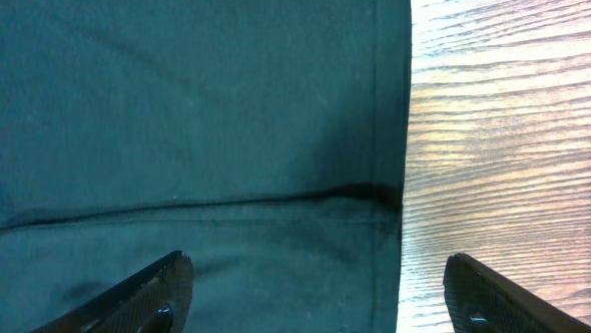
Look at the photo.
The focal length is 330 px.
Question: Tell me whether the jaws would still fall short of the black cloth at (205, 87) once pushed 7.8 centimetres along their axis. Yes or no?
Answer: yes

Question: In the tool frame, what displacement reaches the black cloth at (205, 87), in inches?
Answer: 2.9 inches to the left / 0.8 inches up / 5.4 inches forward

